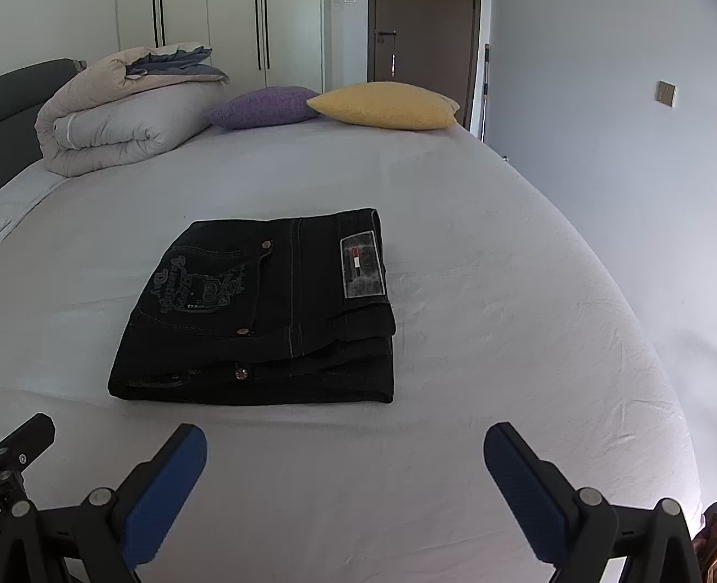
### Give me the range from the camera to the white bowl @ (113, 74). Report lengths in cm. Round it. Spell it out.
No white bowl in this image.

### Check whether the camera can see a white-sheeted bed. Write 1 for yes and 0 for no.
1

